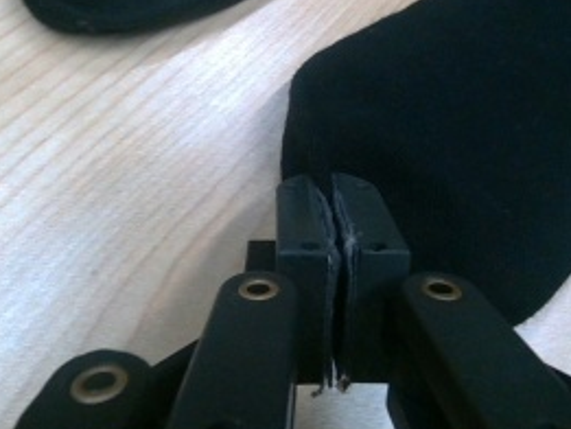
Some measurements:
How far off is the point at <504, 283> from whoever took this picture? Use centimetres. The depth is 9.9 cm.
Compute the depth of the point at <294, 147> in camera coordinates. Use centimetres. Maybe 10.7 cm.
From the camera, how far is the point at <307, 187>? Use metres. About 0.097 m.
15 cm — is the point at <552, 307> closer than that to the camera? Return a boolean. true
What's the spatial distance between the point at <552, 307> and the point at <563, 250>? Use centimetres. It's about 1.5 cm.
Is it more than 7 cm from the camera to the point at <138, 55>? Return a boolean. true
